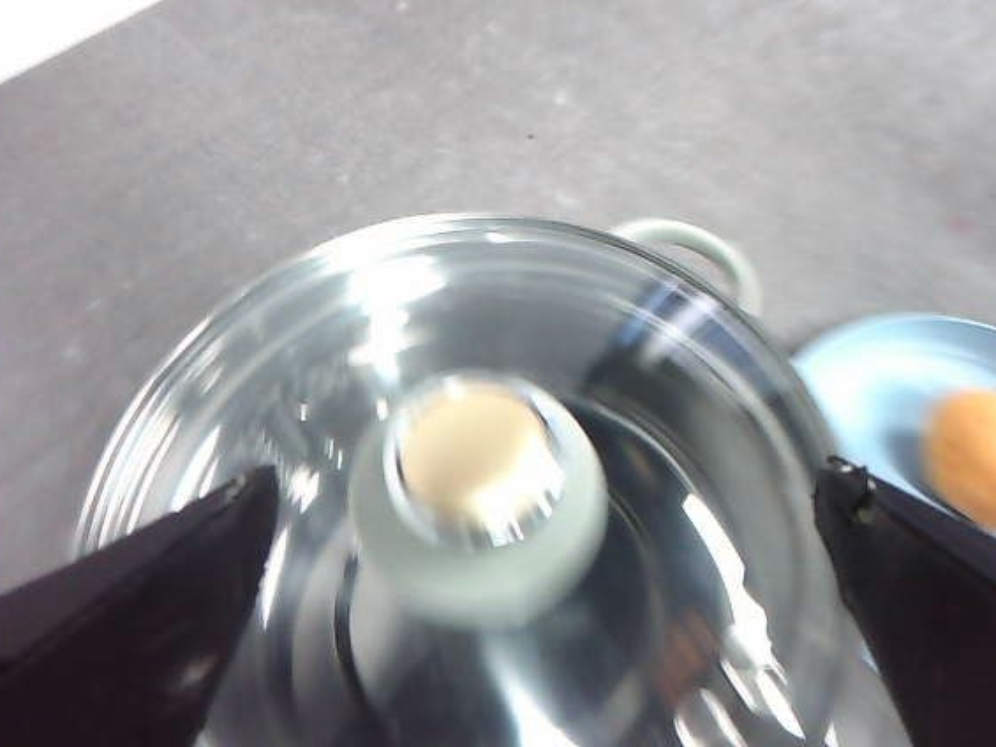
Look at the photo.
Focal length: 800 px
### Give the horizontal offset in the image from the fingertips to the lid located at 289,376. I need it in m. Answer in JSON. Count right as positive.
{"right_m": -0.091}

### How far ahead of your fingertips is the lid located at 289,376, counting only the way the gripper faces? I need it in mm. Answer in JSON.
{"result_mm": 142}

